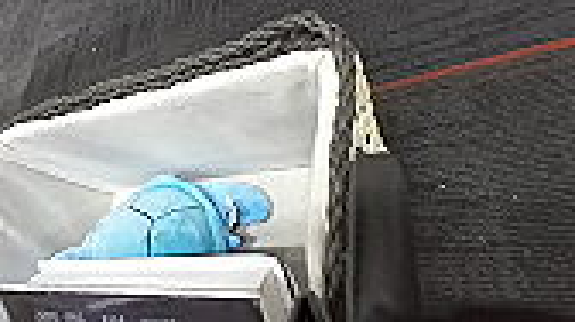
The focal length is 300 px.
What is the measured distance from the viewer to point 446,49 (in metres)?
0.292

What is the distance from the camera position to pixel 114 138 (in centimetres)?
28.0

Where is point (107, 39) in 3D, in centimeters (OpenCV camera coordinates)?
(-37.0, -26.8, 64.1)

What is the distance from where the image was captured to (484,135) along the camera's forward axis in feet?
0.831

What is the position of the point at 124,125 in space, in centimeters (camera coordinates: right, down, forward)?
(-13.4, -3.3, 25.8)

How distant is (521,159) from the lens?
9.29 inches

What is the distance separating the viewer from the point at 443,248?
24.1cm

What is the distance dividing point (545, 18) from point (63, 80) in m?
0.843

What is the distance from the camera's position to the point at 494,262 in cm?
22.3

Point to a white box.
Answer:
(155, 275)

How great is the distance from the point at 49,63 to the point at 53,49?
1.89 inches

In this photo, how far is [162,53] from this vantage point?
524 mm

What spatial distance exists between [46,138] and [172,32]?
0.323 meters

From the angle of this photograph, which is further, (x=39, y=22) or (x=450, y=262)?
(x=39, y=22)

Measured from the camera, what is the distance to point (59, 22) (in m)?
0.812

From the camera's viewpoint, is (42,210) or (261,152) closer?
(261,152)

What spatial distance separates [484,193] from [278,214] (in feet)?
0.582

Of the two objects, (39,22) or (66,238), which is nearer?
(66,238)

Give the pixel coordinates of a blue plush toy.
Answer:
(165, 224)
